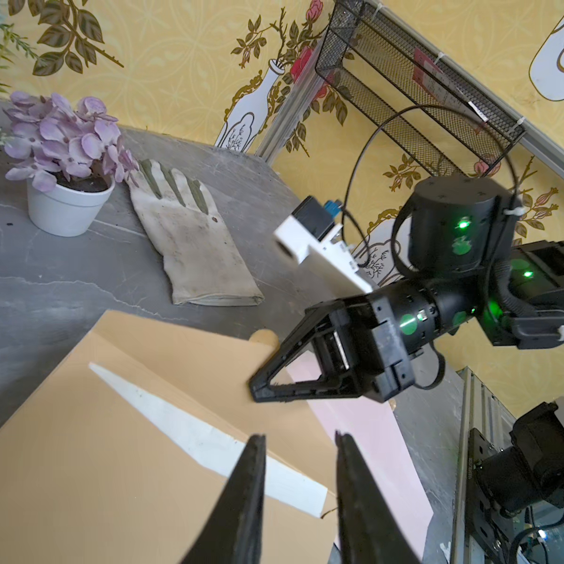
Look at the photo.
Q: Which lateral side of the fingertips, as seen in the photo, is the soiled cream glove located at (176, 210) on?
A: left
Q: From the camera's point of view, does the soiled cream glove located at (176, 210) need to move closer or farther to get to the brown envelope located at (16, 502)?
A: closer
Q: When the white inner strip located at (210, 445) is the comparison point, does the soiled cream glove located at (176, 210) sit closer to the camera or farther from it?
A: farther
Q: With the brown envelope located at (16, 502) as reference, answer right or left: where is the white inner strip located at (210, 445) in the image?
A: right
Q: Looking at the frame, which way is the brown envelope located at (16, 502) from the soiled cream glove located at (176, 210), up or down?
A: down
